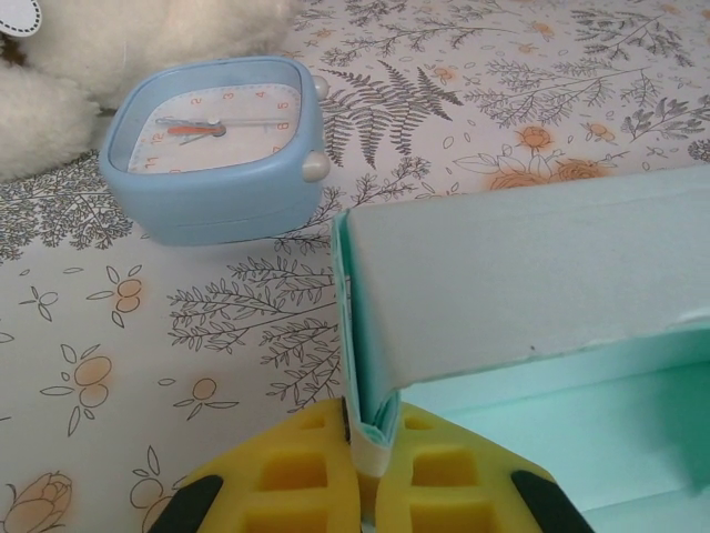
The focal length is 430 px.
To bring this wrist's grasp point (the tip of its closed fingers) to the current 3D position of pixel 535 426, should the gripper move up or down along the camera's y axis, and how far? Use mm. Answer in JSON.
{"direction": "down", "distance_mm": 21}

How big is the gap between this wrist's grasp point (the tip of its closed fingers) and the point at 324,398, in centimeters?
7.0

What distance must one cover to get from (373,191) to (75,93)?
15.0 centimetres

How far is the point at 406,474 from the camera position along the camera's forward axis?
63 mm

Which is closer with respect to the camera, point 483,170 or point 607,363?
point 607,363

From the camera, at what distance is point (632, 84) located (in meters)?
0.305

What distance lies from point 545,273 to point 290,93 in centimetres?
17.3

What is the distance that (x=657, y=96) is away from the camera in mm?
298

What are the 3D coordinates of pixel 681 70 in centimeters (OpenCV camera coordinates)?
(24.2, -14.7, 32.0)

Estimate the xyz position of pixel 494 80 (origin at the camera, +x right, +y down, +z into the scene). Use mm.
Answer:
(93, -129, 297)

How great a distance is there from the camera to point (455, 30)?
336 mm

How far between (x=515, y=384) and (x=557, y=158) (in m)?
0.159

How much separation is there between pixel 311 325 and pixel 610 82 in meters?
0.281

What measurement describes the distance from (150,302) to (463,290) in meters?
0.153

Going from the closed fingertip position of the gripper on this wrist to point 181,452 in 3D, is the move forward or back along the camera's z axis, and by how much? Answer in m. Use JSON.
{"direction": "forward", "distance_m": 0.053}

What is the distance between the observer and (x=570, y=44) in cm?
33.3

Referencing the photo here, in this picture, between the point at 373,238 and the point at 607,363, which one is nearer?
the point at 373,238

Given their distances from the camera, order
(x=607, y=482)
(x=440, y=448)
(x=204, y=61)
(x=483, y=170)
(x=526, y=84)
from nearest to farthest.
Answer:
(x=440, y=448), (x=607, y=482), (x=204, y=61), (x=483, y=170), (x=526, y=84)

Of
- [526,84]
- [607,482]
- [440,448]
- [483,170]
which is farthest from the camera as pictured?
[526,84]

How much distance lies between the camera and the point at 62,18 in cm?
18.6

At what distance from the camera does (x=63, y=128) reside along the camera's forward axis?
0.200 meters

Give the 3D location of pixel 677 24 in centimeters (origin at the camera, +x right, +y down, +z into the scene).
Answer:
(27.1, -20.6, 36.5)

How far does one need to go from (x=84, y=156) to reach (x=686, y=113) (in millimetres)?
372

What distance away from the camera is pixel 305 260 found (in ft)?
0.647

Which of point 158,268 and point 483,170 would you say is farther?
point 483,170

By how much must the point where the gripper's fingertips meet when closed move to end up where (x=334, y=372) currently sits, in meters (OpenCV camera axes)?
(-0.011, 0.006, 0.073)

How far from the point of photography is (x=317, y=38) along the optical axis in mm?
315
